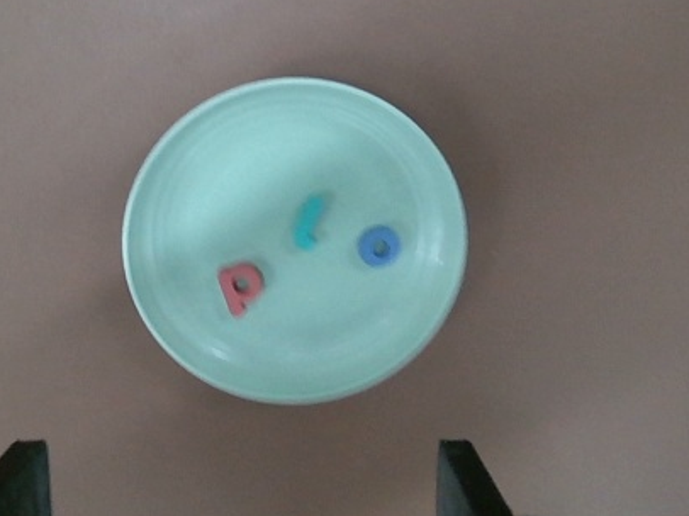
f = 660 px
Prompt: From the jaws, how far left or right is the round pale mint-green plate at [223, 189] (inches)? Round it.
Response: 1 inch to the left

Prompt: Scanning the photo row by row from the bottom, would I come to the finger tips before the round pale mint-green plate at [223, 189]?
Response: yes

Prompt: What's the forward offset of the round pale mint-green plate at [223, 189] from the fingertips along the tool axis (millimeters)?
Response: 226 millimeters

